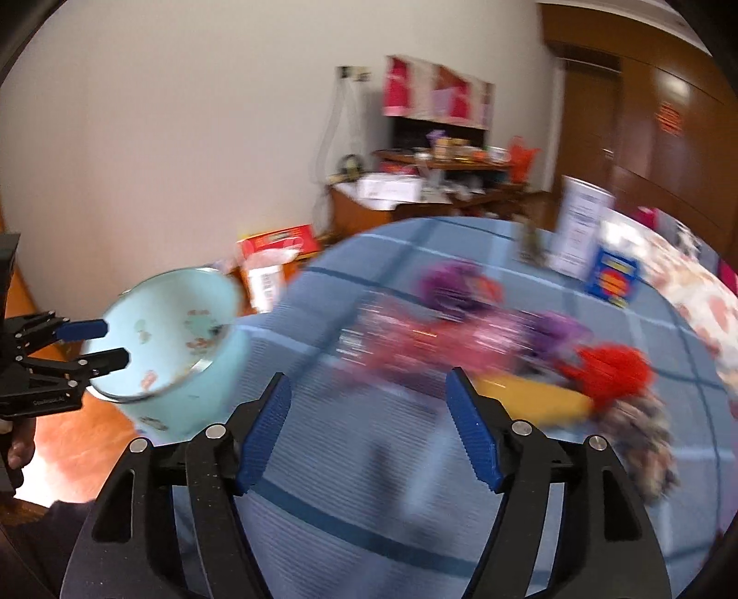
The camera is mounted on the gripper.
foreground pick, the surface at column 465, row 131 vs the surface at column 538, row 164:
surface at column 465, row 131
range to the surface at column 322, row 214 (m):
1.52
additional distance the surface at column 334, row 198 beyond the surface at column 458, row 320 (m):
1.24
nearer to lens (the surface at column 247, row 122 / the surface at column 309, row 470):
surface at column 309, row 470
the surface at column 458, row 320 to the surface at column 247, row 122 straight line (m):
1.32
